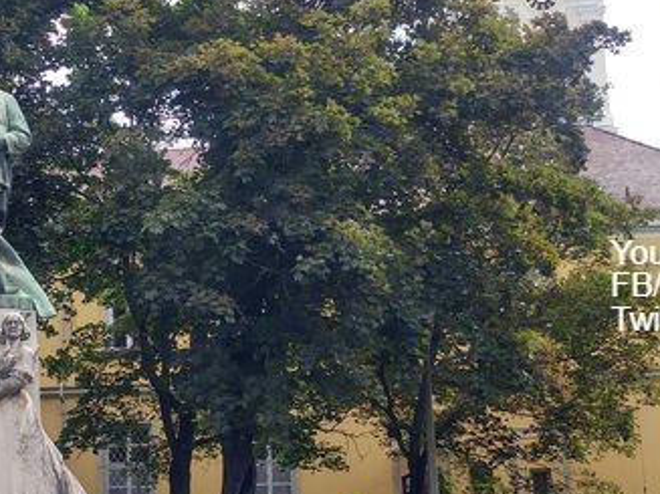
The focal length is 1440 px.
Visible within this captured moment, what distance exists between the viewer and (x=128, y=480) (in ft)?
114

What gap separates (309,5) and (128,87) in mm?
2940

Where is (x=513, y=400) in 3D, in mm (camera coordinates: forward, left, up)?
(23775, -2884, -2436)

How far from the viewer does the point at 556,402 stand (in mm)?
26421

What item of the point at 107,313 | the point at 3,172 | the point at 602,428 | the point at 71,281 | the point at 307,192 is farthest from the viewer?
the point at 107,313

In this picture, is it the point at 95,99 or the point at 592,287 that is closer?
the point at 95,99

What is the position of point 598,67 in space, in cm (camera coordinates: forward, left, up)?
(5284, -944, 642)

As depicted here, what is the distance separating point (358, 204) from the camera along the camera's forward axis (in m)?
18.1

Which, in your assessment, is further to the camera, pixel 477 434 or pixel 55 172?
pixel 477 434

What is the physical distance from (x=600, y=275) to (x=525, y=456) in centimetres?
442

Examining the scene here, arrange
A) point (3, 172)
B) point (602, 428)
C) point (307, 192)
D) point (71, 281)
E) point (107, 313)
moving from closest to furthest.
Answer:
point (3, 172), point (307, 192), point (71, 281), point (602, 428), point (107, 313)

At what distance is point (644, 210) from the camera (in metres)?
25.1

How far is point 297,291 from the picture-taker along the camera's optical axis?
18.3 metres

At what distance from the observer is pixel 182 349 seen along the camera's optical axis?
2012cm

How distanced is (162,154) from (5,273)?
5668 millimetres

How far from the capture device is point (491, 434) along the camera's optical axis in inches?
1133

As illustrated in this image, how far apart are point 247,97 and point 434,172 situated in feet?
10.00

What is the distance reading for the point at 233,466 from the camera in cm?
2083

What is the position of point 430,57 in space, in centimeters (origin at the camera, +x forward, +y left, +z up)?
(1913, -130, 248)

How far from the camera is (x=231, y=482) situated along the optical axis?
818 inches

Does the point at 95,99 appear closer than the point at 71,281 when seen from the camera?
Yes

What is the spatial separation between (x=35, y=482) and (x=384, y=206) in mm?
8623

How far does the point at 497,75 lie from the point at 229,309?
5.07 metres
